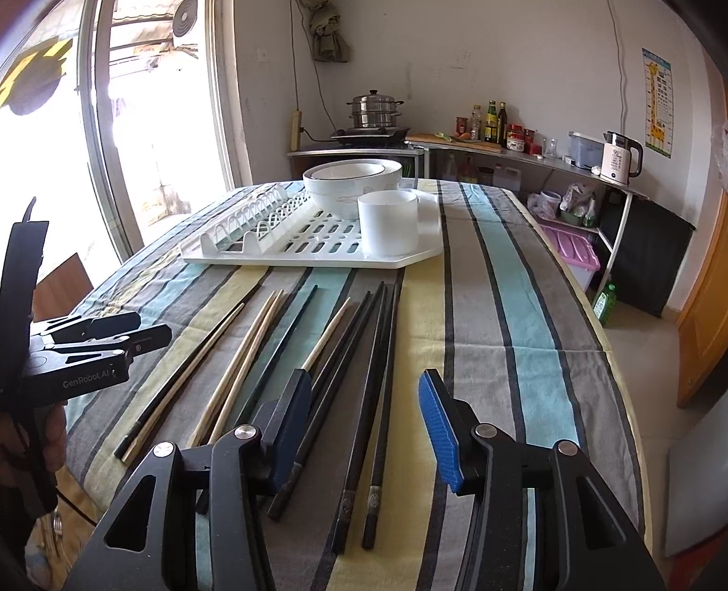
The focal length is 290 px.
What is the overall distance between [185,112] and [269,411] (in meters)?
2.938

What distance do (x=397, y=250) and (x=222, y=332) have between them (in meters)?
0.202

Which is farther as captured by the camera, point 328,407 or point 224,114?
point 224,114

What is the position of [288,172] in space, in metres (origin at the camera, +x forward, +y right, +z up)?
(1.443, -0.418, 0.682)

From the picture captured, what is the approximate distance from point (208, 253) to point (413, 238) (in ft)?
0.925

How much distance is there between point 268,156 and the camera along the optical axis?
50.25 inches

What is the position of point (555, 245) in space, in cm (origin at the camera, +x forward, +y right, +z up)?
(116.2, 93.9, 25.5)

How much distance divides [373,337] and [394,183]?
257 millimetres

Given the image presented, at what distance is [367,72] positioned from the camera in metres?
1.366

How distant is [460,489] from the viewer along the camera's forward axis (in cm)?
6.2

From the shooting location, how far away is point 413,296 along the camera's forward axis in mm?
277

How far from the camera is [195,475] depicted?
2.30 inches

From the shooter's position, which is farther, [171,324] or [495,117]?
[495,117]

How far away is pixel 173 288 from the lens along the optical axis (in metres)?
0.319

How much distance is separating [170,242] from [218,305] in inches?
11.95

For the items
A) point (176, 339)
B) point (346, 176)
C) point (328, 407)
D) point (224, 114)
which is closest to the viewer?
point (328, 407)

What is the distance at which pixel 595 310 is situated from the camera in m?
1.124

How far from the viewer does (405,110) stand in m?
1.439

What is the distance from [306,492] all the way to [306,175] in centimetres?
42.0

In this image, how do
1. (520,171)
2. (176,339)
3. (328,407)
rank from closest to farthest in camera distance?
1. (328,407)
2. (176,339)
3. (520,171)

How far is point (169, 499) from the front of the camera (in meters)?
0.043

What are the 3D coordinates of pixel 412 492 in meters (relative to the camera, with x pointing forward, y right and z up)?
(0.132, 0.027, -0.111)

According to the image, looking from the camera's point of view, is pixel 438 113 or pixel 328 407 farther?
pixel 438 113
